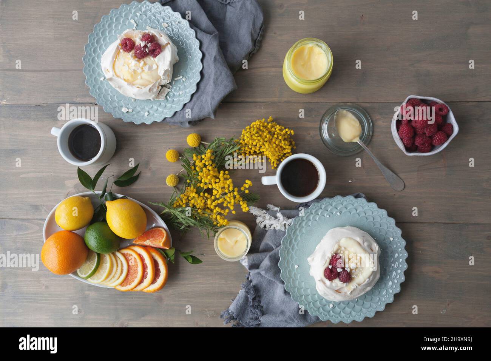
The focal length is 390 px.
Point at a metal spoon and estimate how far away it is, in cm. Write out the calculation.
Position in the image: (384, 169)
Endpoints: (334, 113), (402, 189)
Apparent size = √((402 - 334)² + (189 - 113)²) = 102 px
Actual size ≈ 16.1 cm
Distance from the camera = focal length × actual size / apparent size = 390 × 16.1 / 102 = 61.6 cm
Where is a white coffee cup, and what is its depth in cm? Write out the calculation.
Position in the image: (104, 142)
Endpoints: (51, 133), (115, 147)
Apparent size = √((115 - 51)² + (147 - 133)²) = 66 px
Actual size ≈ 10.1 cm
Distance from the camera = focal length × actual size / apparent size = 390 × 10.1 / 66 = 59.7 cm
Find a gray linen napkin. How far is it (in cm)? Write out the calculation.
Position in the image: (267, 284)
Endpoints: (258, 326), (284, 210)
Apparent size = √((284 - 258)² + (326 - 210)²) = 119 px
Actual size ≈ 18.9 cm
Distance from the camera = focal length × actual size / apparent size = 390 × 18.9 / 119 = 61.9 cm
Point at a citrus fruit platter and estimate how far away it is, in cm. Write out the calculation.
Position in the image: (107, 243)
Endpoints: (43, 228), (165, 257)
Apparent size = √((165 - 43)² + (257 - 228)²) = 125 px
Actual size ≈ 19.3 cm
Distance from the camera = focal length × actual size / apparent size = 390 × 19.3 / 125 = 60.2 cm
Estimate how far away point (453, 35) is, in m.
0.618
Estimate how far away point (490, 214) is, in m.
0.617
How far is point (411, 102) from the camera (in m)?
0.578
